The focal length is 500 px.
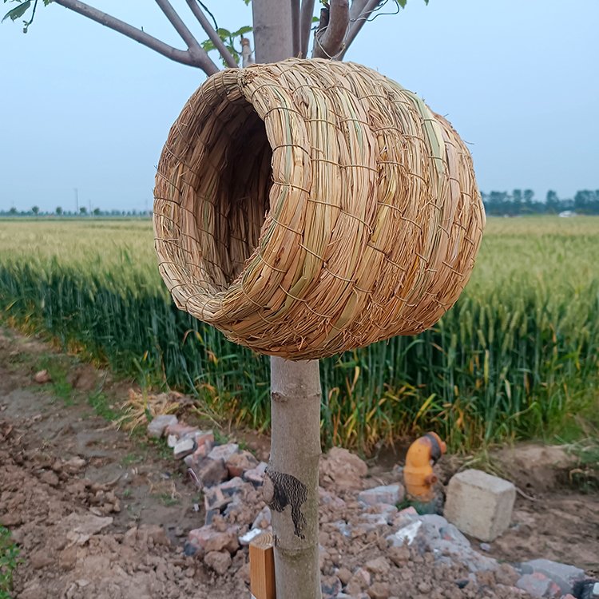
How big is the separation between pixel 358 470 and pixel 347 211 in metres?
1.62

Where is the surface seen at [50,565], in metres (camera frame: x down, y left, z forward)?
(0.80, 0.75, 1.52)

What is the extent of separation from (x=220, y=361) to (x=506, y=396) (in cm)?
138

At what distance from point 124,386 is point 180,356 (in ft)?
2.36

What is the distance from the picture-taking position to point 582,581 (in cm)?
145

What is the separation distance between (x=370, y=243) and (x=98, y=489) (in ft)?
6.22

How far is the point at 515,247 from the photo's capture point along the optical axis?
4059mm

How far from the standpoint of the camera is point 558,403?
229 cm

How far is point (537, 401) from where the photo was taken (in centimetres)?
226

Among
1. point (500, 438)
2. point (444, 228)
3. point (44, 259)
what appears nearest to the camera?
point (444, 228)

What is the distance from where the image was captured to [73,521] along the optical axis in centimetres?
171

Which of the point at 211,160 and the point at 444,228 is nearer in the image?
the point at 444,228

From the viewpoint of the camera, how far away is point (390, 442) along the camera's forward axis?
7.49 feet

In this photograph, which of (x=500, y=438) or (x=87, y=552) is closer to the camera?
(x=87, y=552)

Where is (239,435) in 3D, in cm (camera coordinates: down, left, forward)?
(66, 29, 244)

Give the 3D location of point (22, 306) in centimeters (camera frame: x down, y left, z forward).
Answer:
(6, 248, 453)

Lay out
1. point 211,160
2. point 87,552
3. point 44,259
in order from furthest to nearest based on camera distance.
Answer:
point 44,259 > point 87,552 > point 211,160

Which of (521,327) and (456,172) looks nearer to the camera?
(456,172)

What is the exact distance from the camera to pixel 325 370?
7.23 feet

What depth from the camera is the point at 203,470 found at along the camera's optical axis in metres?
2.03

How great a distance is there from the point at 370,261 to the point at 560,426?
2.03m

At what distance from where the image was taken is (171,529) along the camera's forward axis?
186cm

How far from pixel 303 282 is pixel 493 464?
5.92ft
